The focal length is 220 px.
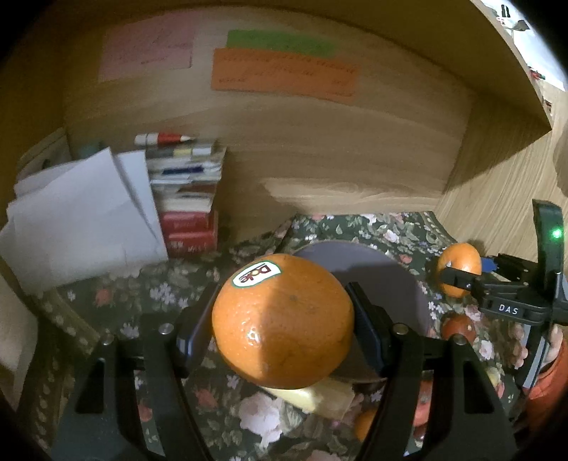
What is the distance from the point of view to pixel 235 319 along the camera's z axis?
0.246 ft

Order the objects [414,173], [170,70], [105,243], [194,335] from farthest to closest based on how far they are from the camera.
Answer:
[414,173]
[170,70]
[105,243]
[194,335]

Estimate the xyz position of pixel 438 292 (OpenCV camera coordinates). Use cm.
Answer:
(23.7, 9.7, 26.3)

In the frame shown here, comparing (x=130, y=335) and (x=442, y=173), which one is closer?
(x=130, y=335)

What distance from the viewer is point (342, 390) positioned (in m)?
0.133

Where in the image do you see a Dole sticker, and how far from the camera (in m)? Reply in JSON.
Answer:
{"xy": [256, 274], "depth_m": 0.088}

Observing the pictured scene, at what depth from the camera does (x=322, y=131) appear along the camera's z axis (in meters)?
0.304

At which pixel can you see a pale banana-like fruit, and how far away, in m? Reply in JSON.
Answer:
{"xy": [312, 395], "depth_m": 0.131}

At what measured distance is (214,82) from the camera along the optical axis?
0.227 meters

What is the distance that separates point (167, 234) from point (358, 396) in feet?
0.894

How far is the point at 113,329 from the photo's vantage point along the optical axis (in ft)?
0.527

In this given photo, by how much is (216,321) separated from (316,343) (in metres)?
0.041

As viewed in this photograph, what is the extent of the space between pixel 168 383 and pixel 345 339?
0.068m

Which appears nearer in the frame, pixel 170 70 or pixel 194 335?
pixel 194 335

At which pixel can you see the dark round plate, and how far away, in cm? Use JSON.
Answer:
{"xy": [398, 280], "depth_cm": 26.1}

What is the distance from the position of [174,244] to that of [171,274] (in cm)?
5.4

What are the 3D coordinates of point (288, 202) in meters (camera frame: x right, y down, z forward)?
(0.006, -0.046, 0.371)

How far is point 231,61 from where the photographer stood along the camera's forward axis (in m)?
0.214

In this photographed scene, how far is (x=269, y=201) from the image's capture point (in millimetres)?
362

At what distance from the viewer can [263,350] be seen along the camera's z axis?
69mm
